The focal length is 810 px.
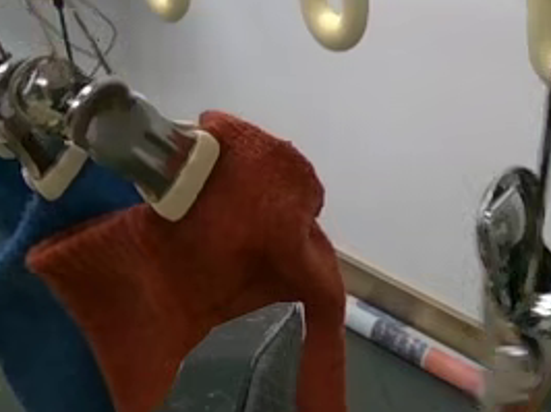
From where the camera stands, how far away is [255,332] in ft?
0.297

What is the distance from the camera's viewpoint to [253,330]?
9.2 centimetres

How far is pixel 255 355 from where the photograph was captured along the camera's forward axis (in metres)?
0.083

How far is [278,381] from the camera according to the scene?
8.7 centimetres

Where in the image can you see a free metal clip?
[533, 313]
